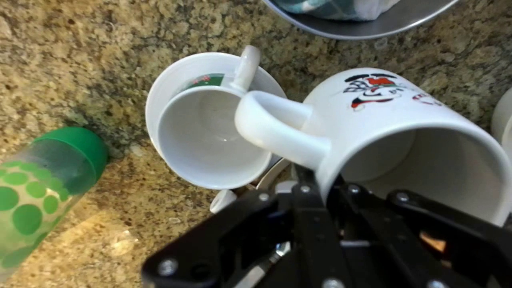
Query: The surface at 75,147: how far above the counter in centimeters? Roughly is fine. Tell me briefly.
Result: The surface at 75,147 is 5 centimetres above the counter.
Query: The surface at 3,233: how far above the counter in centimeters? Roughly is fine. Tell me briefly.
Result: Measured up from the counter, the surface at 3,233 is at 17 centimetres.
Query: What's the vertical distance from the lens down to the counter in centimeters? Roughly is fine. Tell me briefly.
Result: The lens's height over the counter is 34 centimetres.
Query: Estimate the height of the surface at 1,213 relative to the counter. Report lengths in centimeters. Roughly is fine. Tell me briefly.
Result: Relative to the counter, the height of the surface at 1,213 is 16 centimetres.
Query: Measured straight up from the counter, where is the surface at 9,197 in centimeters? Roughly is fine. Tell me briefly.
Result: Measured up from the counter, the surface at 9,197 is at 15 centimetres.
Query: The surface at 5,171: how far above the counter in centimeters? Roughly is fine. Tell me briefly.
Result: Measured up from the counter, the surface at 5,171 is at 12 centimetres.
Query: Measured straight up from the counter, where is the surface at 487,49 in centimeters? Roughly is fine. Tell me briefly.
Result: Relative to the counter, the height of the surface at 487,49 is 0 centimetres.
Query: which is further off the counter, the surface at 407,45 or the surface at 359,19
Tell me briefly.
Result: Of the surface at 407,45 and the surface at 359,19, the surface at 359,19 is higher.
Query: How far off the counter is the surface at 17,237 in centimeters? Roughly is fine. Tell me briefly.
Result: Measured up from the counter, the surface at 17,237 is at 17 centimetres.
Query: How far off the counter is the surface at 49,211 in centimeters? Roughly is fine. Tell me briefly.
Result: The surface at 49,211 is 13 centimetres above the counter.
